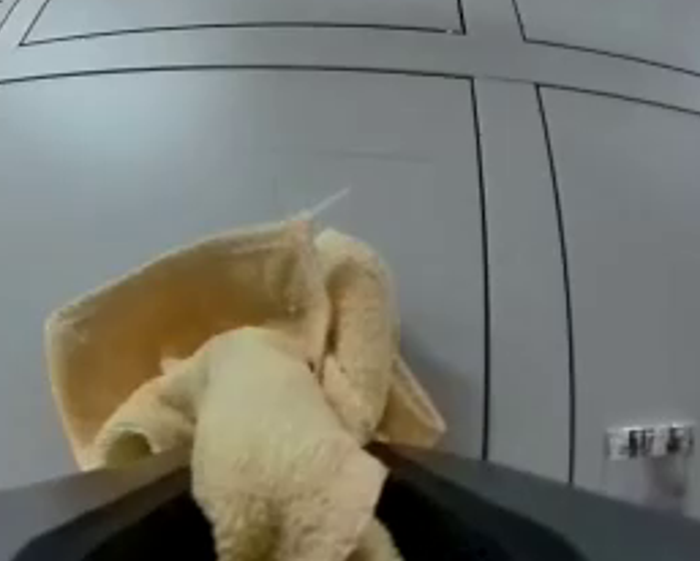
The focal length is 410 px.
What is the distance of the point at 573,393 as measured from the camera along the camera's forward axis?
5.25 inches

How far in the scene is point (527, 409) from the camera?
13.2 centimetres

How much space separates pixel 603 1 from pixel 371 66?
157mm

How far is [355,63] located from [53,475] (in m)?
0.208

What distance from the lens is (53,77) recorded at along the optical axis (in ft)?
0.558

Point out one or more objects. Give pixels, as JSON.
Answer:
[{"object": "cloth", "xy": [246, 439]}]

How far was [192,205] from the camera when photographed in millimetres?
150

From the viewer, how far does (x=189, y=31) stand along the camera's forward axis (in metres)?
0.177

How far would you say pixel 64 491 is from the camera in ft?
0.214

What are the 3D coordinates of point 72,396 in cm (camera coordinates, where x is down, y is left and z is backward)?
(3.9, 8.7, -11.4)

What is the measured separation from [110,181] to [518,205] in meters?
0.166

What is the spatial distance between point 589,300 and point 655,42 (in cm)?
16.8

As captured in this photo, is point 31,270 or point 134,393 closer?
point 134,393

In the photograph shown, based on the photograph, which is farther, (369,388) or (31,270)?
(31,270)

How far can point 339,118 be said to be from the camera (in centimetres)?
16.2

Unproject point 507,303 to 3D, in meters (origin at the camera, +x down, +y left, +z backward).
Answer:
(0.009, -0.055, -0.142)

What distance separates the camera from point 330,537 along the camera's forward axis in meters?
0.077

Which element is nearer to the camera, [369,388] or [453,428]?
[369,388]
